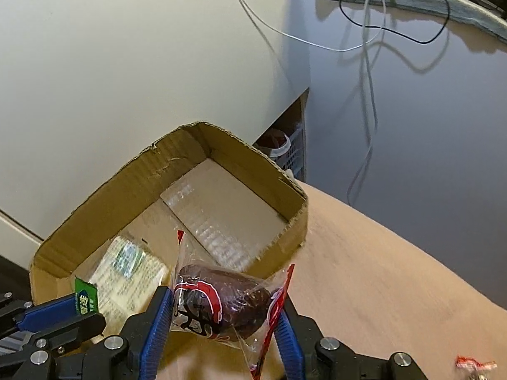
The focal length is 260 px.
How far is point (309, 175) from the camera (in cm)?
83.5
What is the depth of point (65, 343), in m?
0.125
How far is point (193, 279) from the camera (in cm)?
10.9
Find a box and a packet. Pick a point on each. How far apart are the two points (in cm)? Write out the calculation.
Box: pixel (199, 180), depth ≈ 29.3 cm
Packet: pixel (217, 303), depth ≈ 9.8 cm
Offset in the image plane ≈ 8.7 cm
Depth offset = 29.3 − 9.8 = 19.5 cm
Distance = √(offset in the image plane² + depth offset²) = √(8.7² + 19.5²) = 21.4 cm
